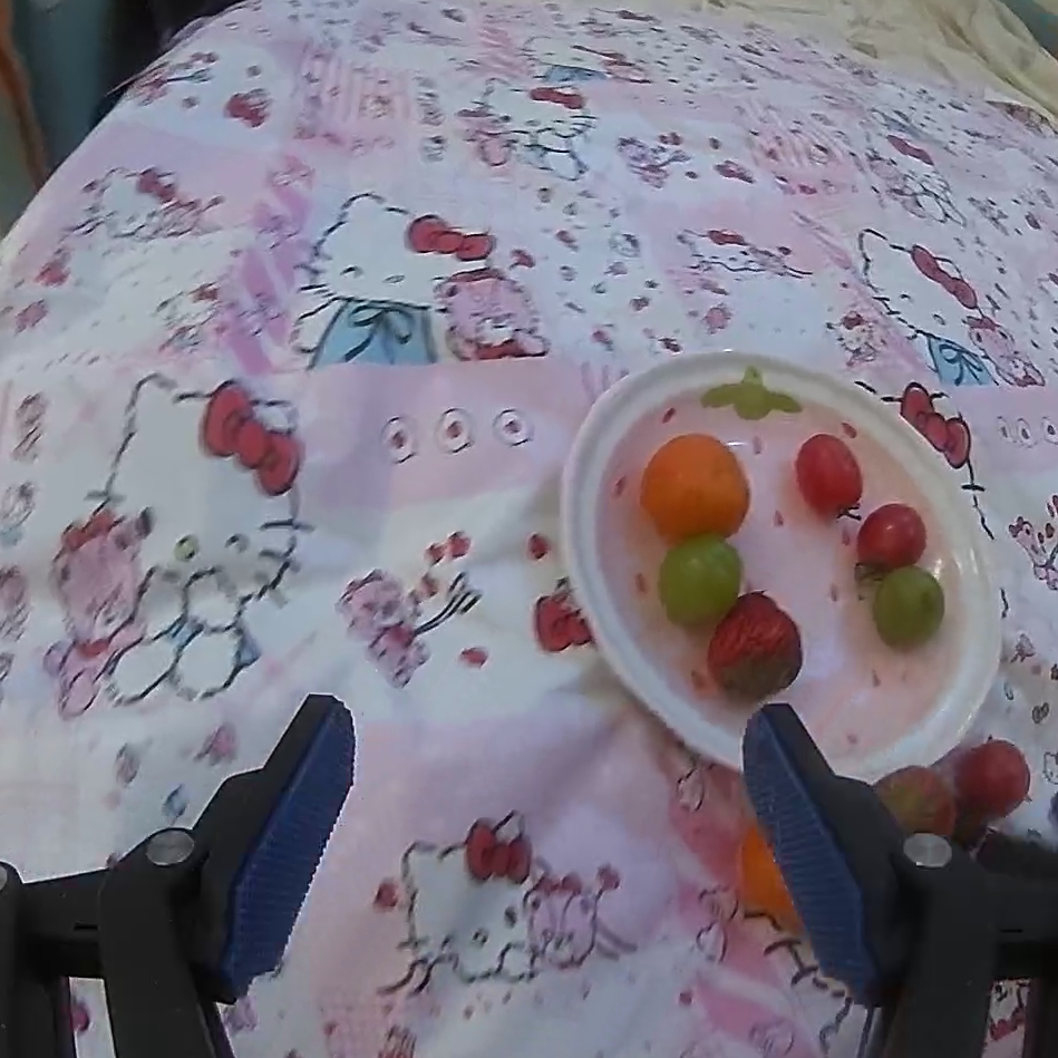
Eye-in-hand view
Input: Does the width of the strawberry located at [755, 646] exceed 2 inches?
Output: no
Input: what is distance between the strawberry located at [755, 646] and the pink cartoon-cat bedsheet located at [235, 439]
[inches] Digits only.
Output: 7.9
Input: Which is nearer to us in this shot, the strawberry located at [755, 646] or the cherry tomato located at [830, 475]?
Output: strawberry
Input: Give me the range from the camera to the pink cartoon-cat bedsheet located at [235, 439]. [inches] Digits only.
Output: 9.2
